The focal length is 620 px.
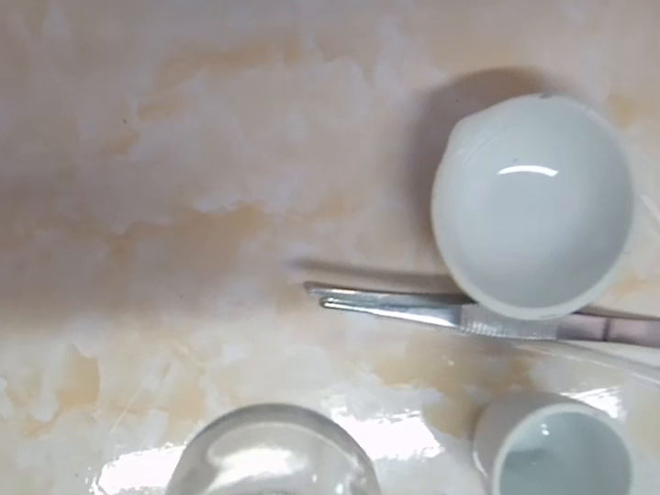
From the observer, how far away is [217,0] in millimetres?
202

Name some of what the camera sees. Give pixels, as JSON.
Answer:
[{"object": "clear glass cup", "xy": [264, 476]}]

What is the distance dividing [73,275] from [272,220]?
0.070 metres

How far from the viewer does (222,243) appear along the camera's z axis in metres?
0.208

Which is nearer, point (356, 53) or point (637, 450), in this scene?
point (356, 53)

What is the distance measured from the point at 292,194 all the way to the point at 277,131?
20 mm

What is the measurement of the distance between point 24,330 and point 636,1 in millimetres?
233

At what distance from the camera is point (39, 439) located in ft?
0.669

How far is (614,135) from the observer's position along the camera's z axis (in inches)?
7.97

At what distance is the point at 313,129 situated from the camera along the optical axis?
210 millimetres

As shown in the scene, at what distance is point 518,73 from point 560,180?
0.123 ft

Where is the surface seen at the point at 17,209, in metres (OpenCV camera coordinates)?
(-0.106, -0.012, 0.197)

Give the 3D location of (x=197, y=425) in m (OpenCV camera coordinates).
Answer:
(-0.048, 0.058, 0.211)

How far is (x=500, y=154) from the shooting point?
202 mm

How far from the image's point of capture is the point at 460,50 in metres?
0.215

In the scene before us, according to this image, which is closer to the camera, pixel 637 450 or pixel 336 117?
pixel 336 117

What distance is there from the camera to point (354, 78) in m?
0.211
